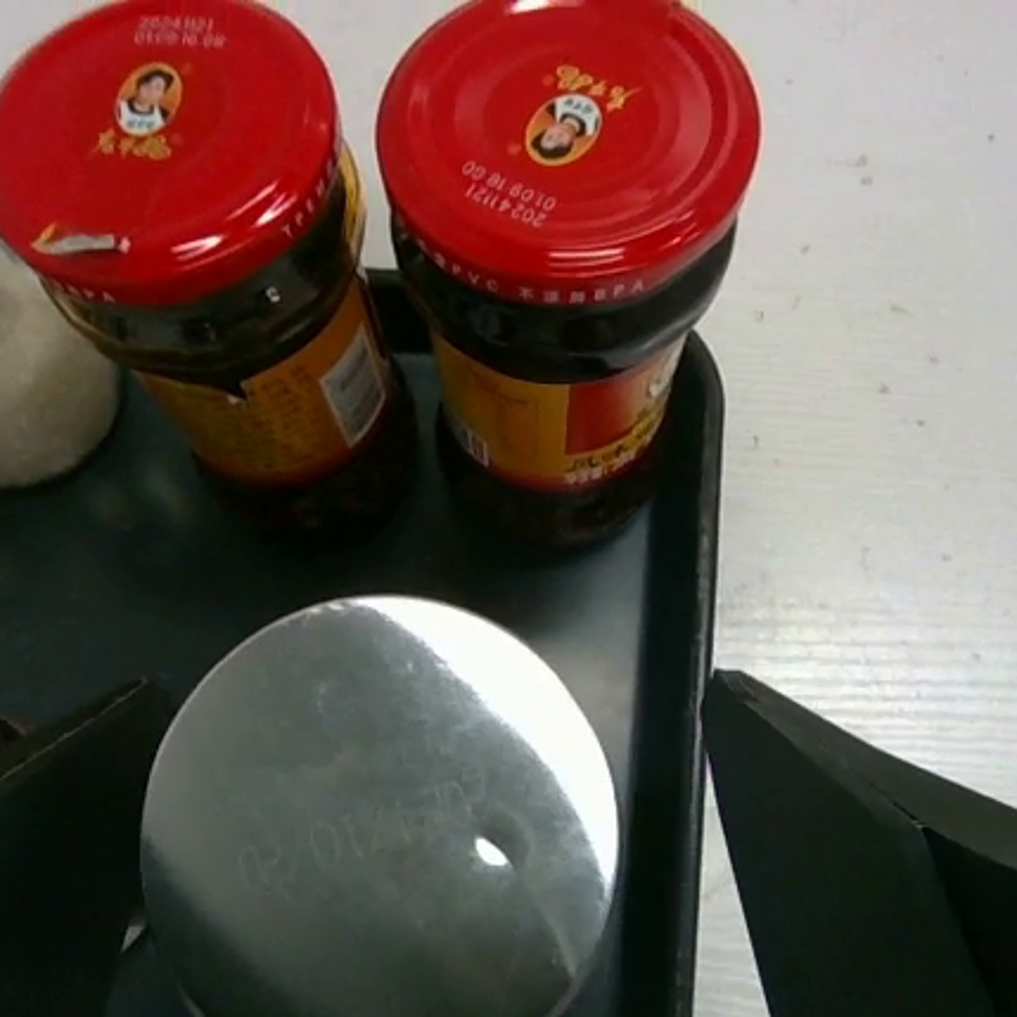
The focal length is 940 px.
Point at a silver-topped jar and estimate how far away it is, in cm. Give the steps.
Location: (380, 828)
Opposite edges: (143, 848), (619, 848)
Size in pixels = 619 - 143 = 476 px
Real size ≈ 5.5 cm
Distance = focal length × real size / size in pixels = 940 × 5.5 / 476 = 10.9 cm
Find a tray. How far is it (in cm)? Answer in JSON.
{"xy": [17, 605], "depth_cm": 28.1}
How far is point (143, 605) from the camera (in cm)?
27.8
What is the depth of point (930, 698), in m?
0.26
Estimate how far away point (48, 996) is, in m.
0.10
